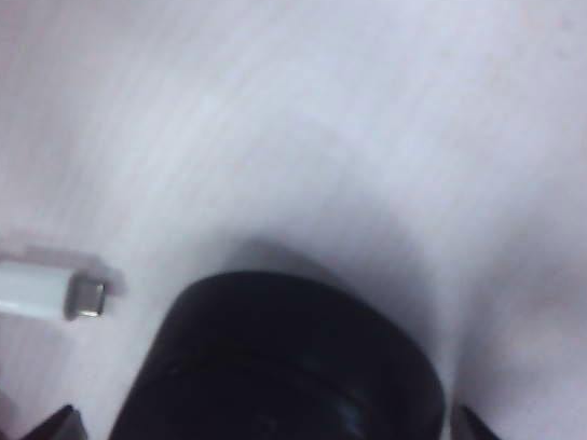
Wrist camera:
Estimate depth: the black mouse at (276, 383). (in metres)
0.079 metres
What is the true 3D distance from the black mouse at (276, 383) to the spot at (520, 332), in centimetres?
5.0 centimetres
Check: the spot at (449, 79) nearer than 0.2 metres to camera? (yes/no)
yes
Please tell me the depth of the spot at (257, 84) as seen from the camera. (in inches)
3.9 inches
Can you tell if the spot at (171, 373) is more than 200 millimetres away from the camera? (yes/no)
no
